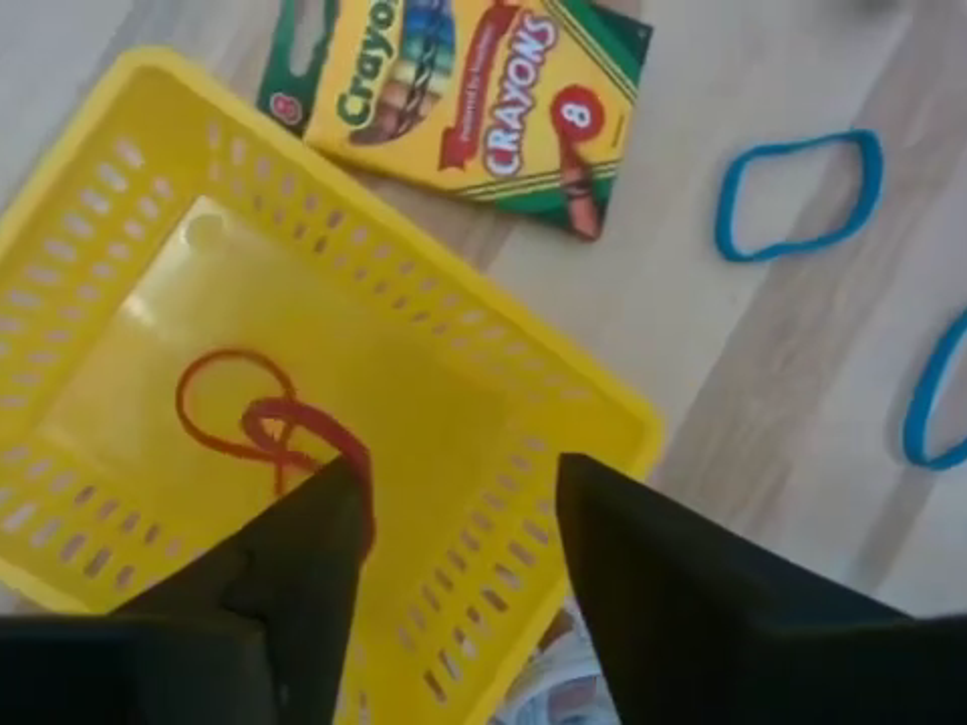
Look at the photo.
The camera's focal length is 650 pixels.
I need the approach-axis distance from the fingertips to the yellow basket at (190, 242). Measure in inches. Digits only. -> 3.8
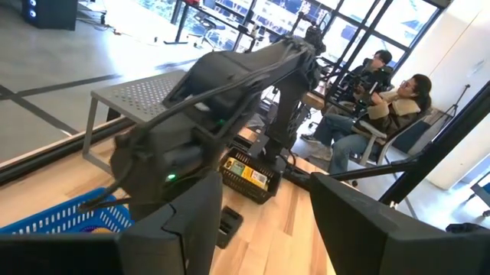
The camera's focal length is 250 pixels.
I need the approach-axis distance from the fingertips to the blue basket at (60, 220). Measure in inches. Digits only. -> 7.6
